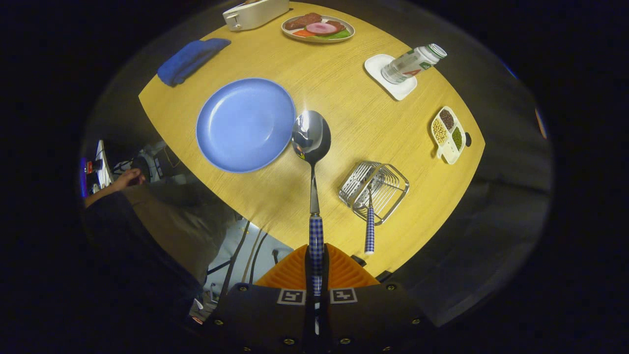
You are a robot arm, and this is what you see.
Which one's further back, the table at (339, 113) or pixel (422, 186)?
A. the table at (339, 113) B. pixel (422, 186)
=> B
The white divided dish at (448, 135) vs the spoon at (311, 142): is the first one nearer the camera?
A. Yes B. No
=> B
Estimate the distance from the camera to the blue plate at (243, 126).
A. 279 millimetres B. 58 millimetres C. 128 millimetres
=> A
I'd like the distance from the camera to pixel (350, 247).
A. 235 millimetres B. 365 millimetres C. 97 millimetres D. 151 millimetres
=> B
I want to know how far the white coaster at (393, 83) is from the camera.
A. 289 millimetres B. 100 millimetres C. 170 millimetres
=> A
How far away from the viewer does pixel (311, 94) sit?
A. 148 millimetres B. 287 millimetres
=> B
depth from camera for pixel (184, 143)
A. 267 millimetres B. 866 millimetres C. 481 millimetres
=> A
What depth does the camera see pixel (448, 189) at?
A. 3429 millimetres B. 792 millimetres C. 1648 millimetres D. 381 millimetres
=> D
